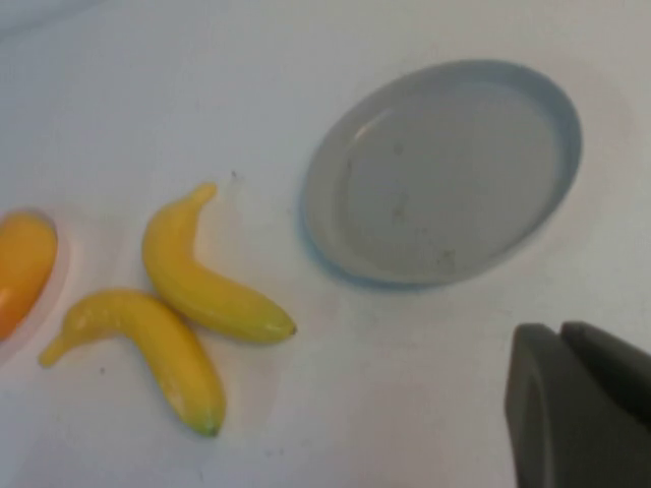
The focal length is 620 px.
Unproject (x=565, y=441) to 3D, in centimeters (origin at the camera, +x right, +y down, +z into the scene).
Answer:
(3.0, 2.3, 7.6)

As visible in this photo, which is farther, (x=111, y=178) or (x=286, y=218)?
(x=111, y=178)

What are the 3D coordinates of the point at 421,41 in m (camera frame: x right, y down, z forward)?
(0.086, -0.190, 0.546)

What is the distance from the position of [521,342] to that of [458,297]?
282 millimetres

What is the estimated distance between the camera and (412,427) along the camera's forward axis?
36.0cm

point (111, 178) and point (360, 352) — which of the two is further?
point (111, 178)

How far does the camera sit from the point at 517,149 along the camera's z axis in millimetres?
429

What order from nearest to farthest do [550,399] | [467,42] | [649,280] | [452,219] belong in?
[550,399]
[649,280]
[452,219]
[467,42]

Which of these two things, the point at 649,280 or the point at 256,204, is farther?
the point at 256,204

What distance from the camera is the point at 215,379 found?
41.9 centimetres

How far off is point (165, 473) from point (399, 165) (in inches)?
10.91

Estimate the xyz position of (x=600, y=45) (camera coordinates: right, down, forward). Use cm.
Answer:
(20.1, -15.4, 45.1)

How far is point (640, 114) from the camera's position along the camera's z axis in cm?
40.4

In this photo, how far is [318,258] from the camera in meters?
0.457

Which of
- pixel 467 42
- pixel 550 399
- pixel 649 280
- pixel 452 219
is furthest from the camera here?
pixel 467 42

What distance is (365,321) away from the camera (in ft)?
1.350

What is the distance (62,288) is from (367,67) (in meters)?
0.347

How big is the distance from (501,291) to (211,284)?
0.675ft

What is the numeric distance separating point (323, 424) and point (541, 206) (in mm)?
196

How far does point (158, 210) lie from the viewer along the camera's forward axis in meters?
0.582

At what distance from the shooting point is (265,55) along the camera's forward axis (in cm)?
64.4

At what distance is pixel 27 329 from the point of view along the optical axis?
0.555 metres

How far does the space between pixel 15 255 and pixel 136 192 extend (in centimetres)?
12.7
